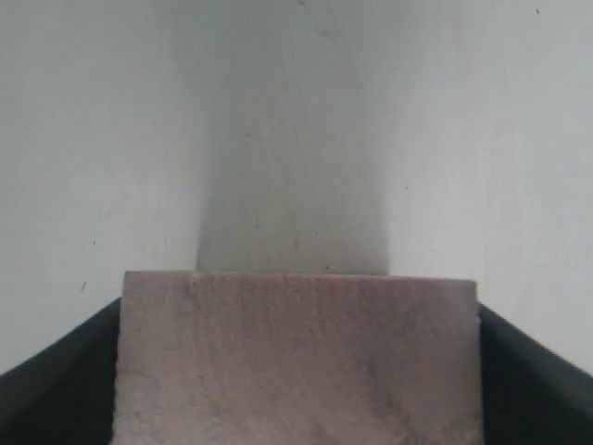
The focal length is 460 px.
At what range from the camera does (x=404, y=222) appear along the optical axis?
0.18 m

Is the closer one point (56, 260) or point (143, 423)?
point (143, 423)

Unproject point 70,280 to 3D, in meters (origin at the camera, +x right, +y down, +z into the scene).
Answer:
(-0.085, 0.029, 0.174)

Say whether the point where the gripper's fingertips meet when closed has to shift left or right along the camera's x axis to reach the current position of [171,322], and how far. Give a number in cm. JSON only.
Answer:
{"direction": "left", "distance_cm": 2.5}

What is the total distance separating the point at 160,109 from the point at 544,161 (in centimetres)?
15.2

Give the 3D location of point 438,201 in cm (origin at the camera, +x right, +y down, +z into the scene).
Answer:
(5.6, -0.1, 17.8)

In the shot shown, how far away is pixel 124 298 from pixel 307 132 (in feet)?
0.35

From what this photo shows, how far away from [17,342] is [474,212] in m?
0.18

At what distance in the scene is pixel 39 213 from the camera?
176 millimetres

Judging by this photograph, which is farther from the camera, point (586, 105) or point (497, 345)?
point (586, 105)

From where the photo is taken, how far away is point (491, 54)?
0.605 ft

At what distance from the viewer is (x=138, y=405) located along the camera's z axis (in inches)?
3.64

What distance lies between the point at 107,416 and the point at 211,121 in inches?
4.51

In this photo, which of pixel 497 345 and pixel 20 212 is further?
pixel 20 212

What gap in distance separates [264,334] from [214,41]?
13.1cm

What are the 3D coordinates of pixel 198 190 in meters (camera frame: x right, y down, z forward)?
(-0.038, -0.005, 0.178)

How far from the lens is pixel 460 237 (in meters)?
0.18

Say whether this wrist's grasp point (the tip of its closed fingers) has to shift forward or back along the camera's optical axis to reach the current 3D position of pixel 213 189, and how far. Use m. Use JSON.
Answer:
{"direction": "forward", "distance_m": 0.058}

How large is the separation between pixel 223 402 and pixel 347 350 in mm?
27

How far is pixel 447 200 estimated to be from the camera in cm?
17.8

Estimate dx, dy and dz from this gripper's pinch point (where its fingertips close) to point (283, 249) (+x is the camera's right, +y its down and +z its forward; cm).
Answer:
(-0.4, -1.4, 5.6)

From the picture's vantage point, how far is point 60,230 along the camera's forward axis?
0.18 m

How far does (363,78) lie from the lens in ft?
0.60

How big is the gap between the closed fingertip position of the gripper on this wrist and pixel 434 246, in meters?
0.08

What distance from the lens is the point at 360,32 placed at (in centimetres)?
18.4
